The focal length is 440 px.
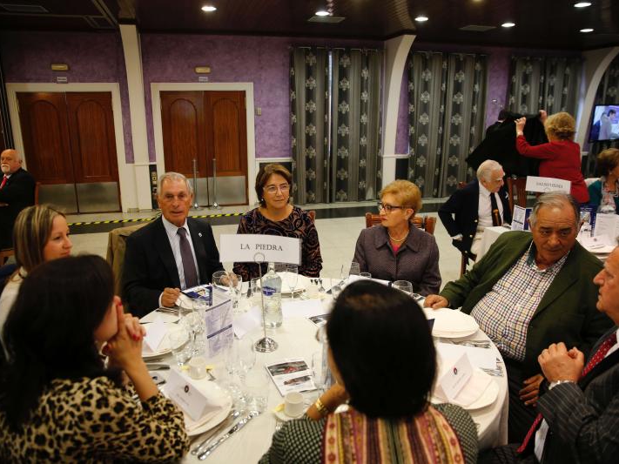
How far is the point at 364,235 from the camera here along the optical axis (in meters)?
2.91

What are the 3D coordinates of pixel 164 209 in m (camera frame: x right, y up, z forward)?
(-0.89, 0.14, 2.64)

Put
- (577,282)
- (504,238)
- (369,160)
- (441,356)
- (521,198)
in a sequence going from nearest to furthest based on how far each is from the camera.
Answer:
1. (441,356)
2. (577,282)
3. (504,238)
4. (521,198)
5. (369,160)

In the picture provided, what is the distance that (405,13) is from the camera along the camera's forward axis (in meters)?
6.08

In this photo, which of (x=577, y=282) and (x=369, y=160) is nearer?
(x=577, y=282)

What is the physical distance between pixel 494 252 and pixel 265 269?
4.98ft

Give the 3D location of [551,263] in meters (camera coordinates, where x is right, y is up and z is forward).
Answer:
(1.22, -0.16, 2.21)

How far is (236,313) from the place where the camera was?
214cm

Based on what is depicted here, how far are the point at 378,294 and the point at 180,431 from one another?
0.72 metres

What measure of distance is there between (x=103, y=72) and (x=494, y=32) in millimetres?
6800

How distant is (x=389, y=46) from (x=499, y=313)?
7058mm

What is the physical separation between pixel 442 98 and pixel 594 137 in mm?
3777

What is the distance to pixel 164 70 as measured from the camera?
7.66 m

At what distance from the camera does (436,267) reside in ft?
8.95

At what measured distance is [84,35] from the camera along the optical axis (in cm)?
722

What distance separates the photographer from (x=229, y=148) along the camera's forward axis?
8.21 metres

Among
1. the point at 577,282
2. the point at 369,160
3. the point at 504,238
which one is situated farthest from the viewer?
the point at 369,160

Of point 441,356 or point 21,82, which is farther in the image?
point 21,82

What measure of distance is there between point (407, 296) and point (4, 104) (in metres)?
8.30

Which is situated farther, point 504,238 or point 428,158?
point 428,158

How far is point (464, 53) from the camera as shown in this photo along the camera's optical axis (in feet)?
28.7

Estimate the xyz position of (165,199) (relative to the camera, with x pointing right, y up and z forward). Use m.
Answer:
(-0.87, 0.19, 2.62)

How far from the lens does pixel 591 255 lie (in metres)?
2.16
